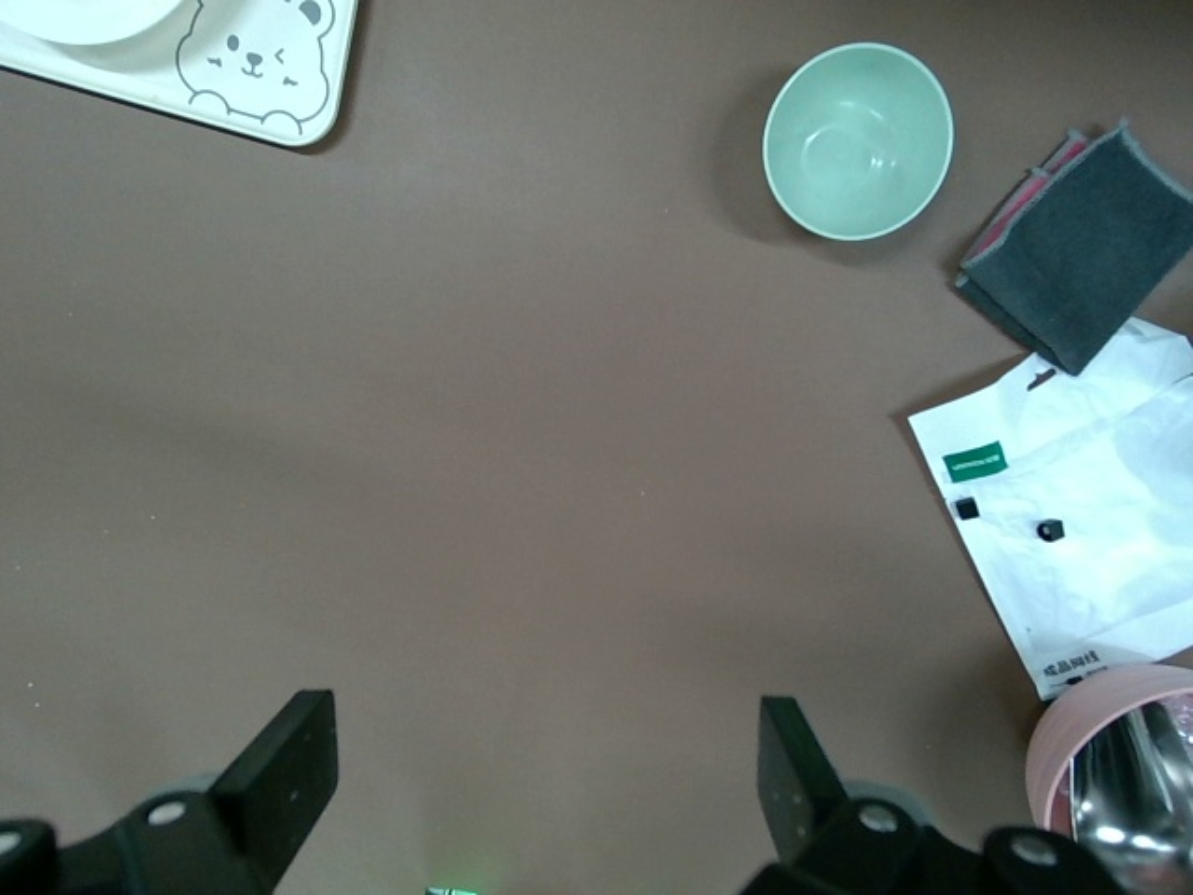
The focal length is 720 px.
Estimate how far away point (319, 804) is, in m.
0.143
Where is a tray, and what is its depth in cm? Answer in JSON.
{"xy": [246, 66], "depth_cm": 52.4}
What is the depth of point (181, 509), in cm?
59.9
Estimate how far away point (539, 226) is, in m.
0.537
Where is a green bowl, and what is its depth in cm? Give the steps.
Pixel: (860, 125)
Edge pixels: (858, 43), (858, 239)
Apparent size = 239 − 43 = 196 px
Physical size ≈ 12.1 cm
Distance from the camera = focal length × physical size ÷ apparent size = 720 × 12.1 ÷ 196 = 44.4 cm
